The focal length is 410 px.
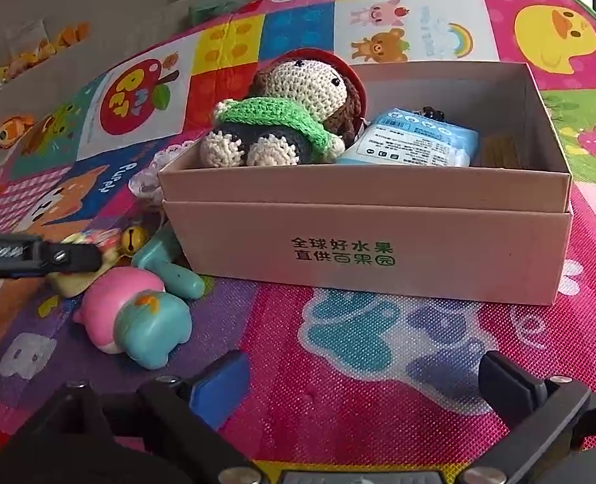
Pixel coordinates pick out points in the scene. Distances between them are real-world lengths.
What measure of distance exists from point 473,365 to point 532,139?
15.5cm

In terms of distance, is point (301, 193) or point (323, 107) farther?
point (323, 107)

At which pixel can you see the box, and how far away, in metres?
(368, 243), 0.182 metres

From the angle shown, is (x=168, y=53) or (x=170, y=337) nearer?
(x=170, y=337)

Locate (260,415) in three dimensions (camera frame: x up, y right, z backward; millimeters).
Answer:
(-70, -17, -159)

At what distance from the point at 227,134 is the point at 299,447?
14.4 centimetres

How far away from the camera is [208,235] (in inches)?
8.66

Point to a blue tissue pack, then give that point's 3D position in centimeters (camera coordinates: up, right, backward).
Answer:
[412, 144], at (5.3, 6.0, -21.3)

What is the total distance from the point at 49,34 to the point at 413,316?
79.15 inches

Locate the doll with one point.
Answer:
(295, 104)

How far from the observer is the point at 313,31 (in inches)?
19.56

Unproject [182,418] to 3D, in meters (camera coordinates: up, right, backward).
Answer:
(-0.035, -0.024, -0.076)

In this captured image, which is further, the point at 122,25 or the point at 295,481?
the point at 122,25

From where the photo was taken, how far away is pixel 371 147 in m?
0.210

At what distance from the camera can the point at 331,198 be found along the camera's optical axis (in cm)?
17.7

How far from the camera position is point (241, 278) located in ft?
0.762

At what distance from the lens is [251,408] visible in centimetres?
16.3

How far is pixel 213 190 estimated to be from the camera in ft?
0.660

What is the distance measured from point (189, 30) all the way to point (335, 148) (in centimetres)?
52.3

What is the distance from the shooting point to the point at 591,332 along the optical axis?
5.75 inches
